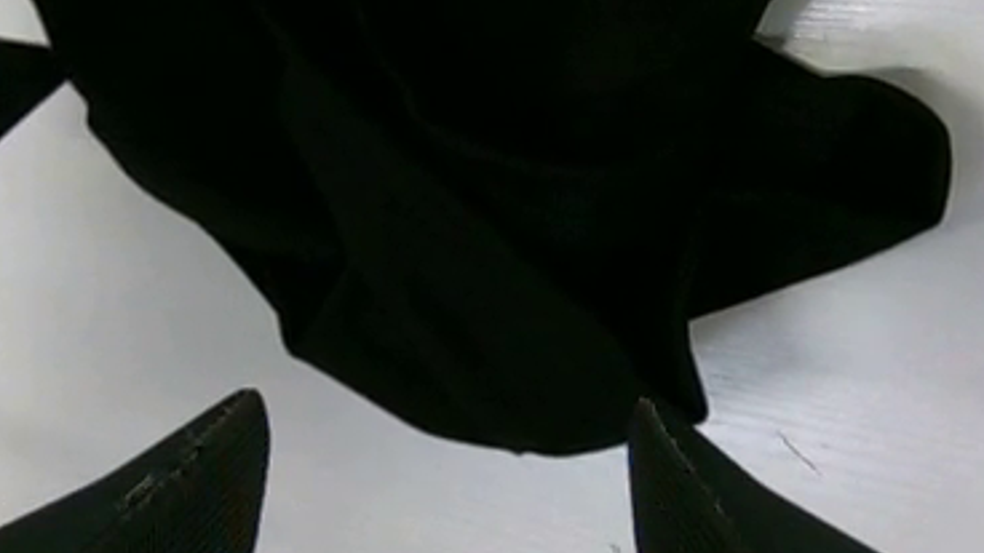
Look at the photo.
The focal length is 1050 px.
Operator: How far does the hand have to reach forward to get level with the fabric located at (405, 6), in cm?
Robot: 15.2
